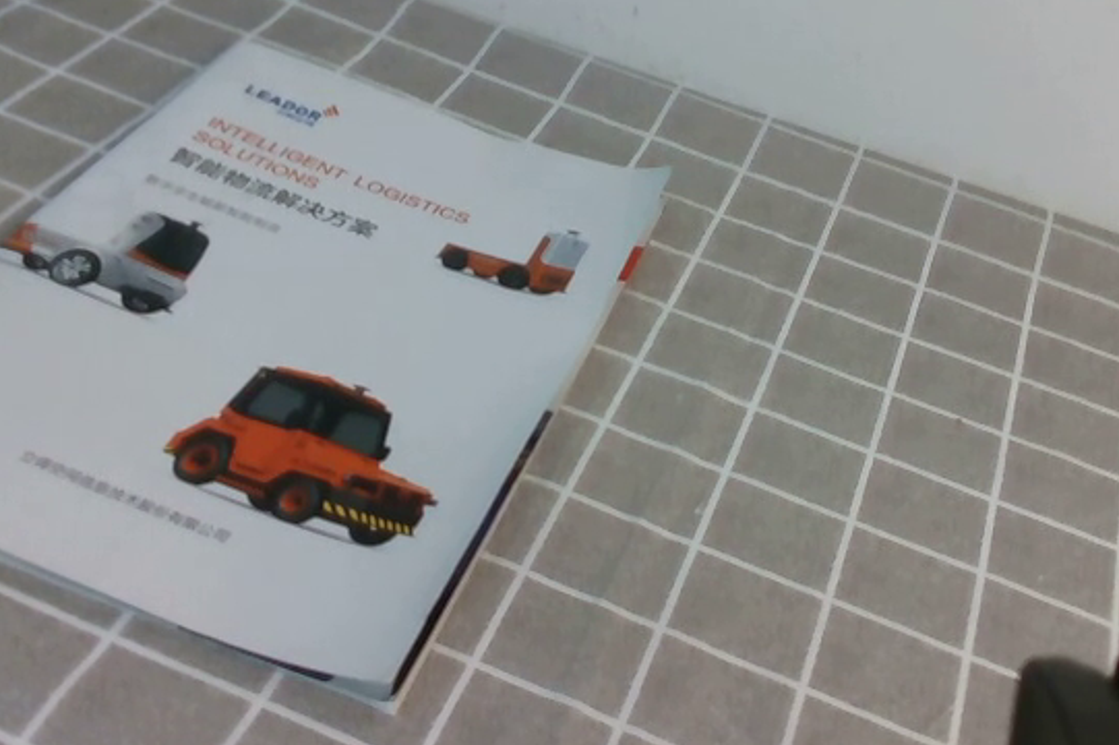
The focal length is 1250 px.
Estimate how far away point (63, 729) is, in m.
0.337
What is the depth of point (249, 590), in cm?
37.6
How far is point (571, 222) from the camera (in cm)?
53.8
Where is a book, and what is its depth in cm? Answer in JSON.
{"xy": [298, 348], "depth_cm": 45.0}
